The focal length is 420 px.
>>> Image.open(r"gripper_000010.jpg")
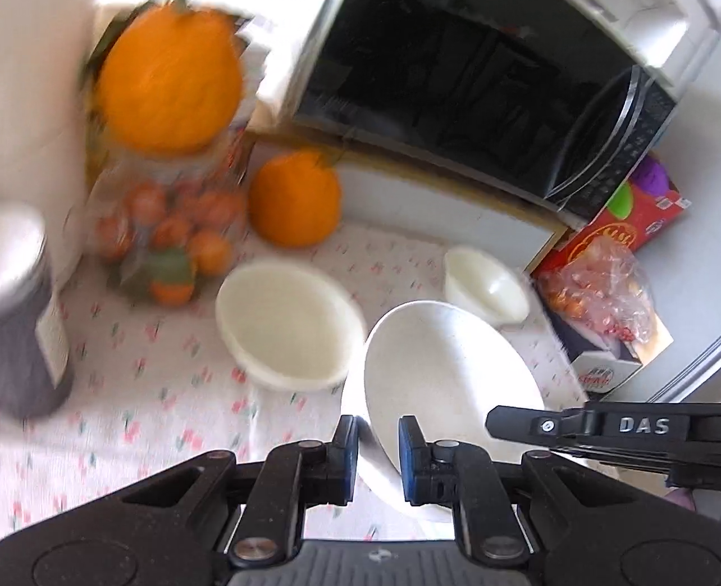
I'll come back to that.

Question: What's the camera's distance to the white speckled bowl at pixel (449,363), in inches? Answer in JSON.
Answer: {"value_in": 7.9}

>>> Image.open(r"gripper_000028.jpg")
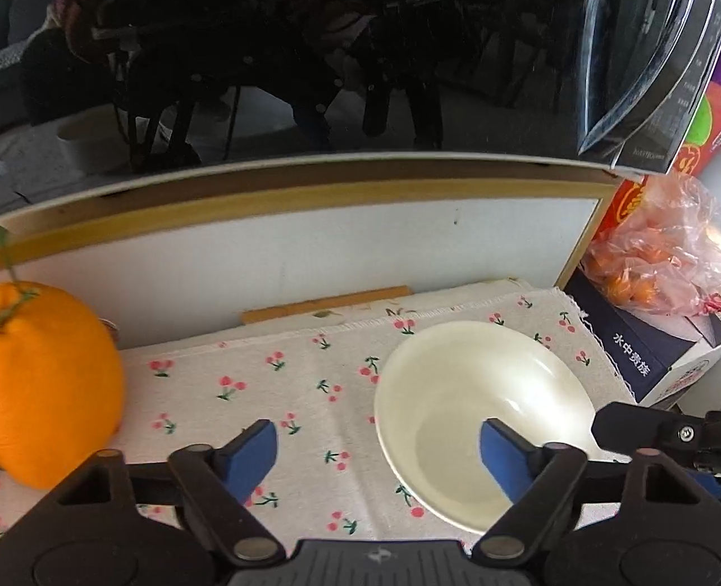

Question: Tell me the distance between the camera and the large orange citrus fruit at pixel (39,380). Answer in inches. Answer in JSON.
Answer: {"value_in": 4.8}

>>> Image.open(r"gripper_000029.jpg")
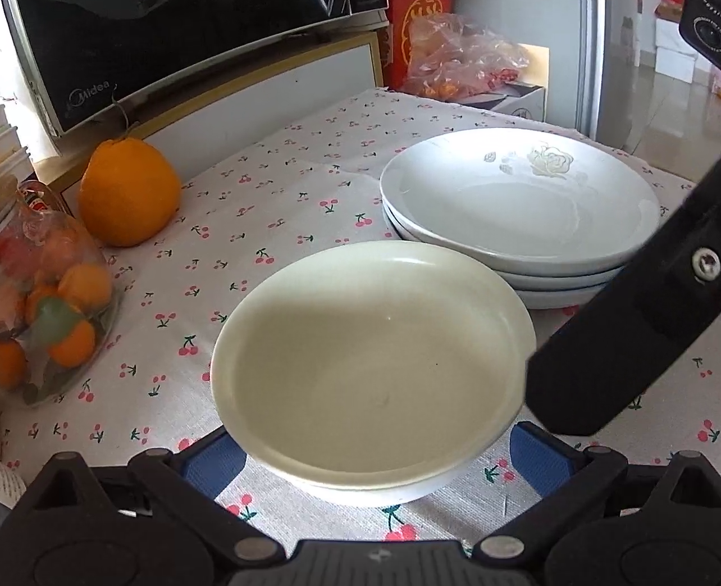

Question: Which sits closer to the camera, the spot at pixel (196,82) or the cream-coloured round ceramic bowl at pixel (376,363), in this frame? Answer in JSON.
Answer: {"value": "cream-coloured round ceramic bowl at pixel (376,363)"}

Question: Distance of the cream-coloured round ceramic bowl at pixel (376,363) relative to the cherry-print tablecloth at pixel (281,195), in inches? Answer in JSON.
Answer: {"value_in": 8.8}

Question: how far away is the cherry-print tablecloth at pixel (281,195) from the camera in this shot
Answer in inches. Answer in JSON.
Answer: {"value_in": 13.4}

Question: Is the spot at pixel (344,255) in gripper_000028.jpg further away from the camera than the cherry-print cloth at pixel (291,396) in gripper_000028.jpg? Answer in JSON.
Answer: {"value": true}

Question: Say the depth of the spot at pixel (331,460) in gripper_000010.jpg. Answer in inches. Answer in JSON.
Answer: {"value_in": 4.0}

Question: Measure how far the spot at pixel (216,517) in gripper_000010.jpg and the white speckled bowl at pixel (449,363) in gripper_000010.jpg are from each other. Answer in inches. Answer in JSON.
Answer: {"value_in": 5.8}

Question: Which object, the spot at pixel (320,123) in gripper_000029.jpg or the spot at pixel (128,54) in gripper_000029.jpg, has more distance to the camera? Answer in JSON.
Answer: {"value": "spot at pixel (320,123) in gripper_000029.jpg"}

